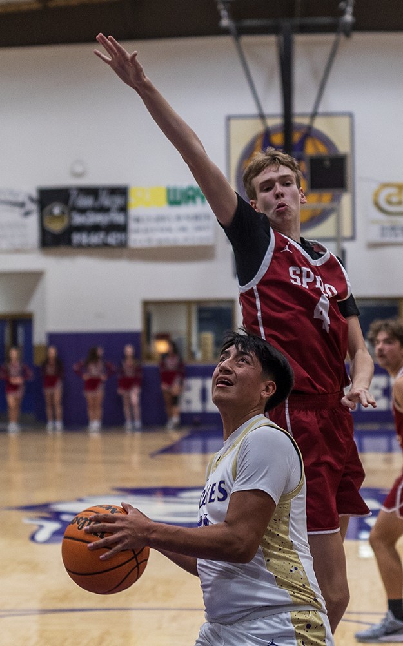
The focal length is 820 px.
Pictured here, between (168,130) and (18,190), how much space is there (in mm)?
16695

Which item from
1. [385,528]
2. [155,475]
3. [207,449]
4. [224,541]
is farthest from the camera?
[207,449]

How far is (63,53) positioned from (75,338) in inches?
256

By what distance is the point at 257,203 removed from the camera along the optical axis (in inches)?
117

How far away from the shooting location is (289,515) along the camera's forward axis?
2293mm

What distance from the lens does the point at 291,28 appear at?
16094 mm

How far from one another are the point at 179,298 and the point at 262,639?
1625 centimetres

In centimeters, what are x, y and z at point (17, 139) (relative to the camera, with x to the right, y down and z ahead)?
(-421, -419, 1869)

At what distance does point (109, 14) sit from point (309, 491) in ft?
57.6

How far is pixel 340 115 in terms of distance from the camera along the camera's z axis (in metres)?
18.2

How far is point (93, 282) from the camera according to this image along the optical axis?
18.5 m

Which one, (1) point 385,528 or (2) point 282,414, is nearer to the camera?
(2) point 282,414

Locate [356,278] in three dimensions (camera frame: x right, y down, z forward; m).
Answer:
(3.40, -0.97, 17.97)

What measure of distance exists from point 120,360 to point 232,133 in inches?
223

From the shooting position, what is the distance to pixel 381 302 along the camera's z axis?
1812 centimetres

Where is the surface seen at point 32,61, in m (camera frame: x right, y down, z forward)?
(-3.87, -5.98, 18.77)

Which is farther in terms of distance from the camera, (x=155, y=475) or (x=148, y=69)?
(x=148, y=69)

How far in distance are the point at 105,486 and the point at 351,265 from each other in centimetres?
1062

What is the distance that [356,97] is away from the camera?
18234 mm

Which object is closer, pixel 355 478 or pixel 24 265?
pixel 355 478

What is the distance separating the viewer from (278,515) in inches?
89.4

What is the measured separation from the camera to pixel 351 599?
188 inches

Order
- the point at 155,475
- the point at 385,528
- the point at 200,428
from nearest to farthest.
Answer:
1. the point at 385,528
2. the point at 155,475
3. the point at 200,428
